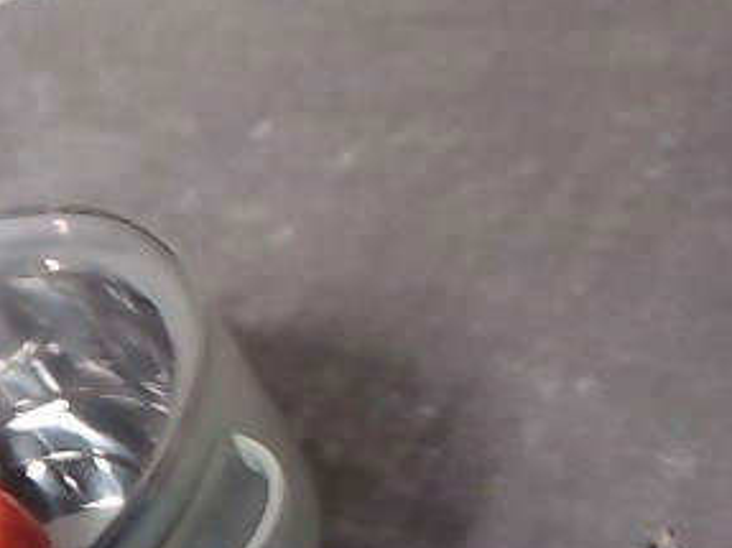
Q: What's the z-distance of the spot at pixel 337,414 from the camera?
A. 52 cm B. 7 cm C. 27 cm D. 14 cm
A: A. 52 cm
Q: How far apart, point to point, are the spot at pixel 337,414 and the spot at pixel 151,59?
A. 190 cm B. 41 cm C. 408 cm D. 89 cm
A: B. 41 cm
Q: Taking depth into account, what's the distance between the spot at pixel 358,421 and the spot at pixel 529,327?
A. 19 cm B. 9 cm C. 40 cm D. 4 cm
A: B. 9 cm
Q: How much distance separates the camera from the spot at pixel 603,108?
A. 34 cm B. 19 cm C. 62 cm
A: C. 62 cm
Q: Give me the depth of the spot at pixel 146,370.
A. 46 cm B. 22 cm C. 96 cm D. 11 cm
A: A. 46 cm
